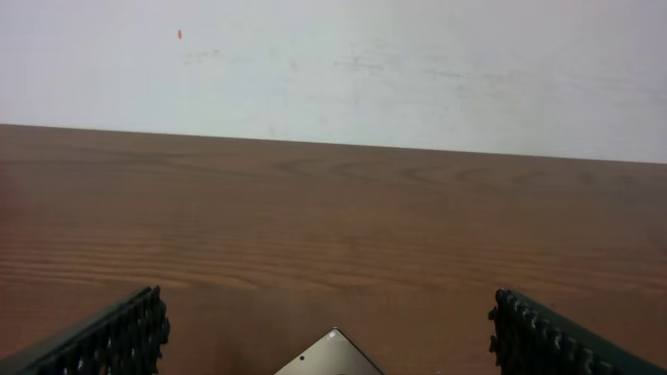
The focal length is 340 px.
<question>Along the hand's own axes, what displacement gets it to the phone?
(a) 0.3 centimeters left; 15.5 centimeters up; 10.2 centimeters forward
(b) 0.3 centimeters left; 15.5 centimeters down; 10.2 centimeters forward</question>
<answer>(b) 0.3 centimeters left; 15.5 centimeters down; 10.2 centimeters forward</answer>
